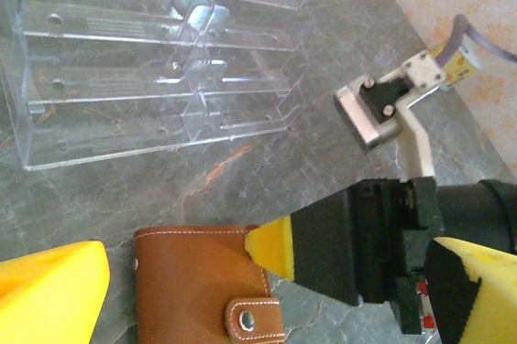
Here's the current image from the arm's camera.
> In the end effector's frame, what's the up/down move from the current aim to the small brown leather folding wallet @ column 203, row 293?
A: down 3.3 inches
B: up 3.3 inches
A
> Is the gripper to the left of the small brown leather folding wallet @ column 203, row 293 in the image?
A: No
B: Yes
A
> How far should I advance the hand so its fingertips are level with the small brown leather folding wallet @ column 203, row 293?
A: 5.8 inches
B: 1.4 inches
C: 2.3 inches
D: 3.6 inches
C
